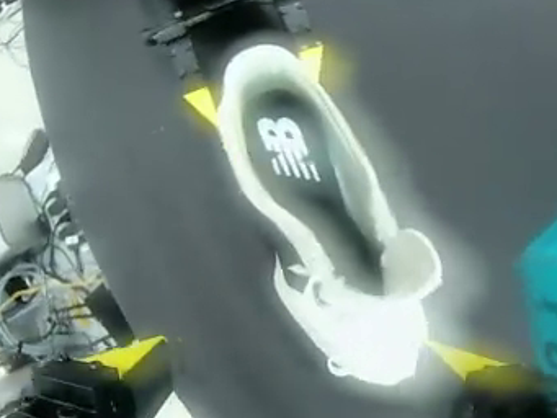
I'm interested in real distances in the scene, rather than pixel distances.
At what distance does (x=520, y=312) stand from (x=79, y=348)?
3.577 feet

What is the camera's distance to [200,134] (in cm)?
30.0

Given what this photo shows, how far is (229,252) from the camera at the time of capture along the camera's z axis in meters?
0.30

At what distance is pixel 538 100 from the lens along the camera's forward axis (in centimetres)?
30.6

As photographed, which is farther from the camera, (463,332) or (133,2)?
(463,332)

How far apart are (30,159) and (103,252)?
39.72 inches

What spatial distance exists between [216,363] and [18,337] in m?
0.91

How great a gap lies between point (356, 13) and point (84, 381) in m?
0.35

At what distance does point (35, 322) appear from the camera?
2.908 feet

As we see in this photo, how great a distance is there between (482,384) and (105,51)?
0.38 meters

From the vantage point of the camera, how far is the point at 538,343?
305 mm

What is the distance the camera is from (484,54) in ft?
0.99

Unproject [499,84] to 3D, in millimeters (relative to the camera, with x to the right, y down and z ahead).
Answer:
(239, -140, 304)

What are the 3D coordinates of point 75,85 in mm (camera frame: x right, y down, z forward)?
(-208, -127, 293)

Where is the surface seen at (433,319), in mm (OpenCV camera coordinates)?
(157, 112, 314)

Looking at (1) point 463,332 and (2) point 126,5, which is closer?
(2) point 126,5

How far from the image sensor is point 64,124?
29.5cm

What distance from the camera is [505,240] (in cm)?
31.2

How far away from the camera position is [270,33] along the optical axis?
29.6 centimetres

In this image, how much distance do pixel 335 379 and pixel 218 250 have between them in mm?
174
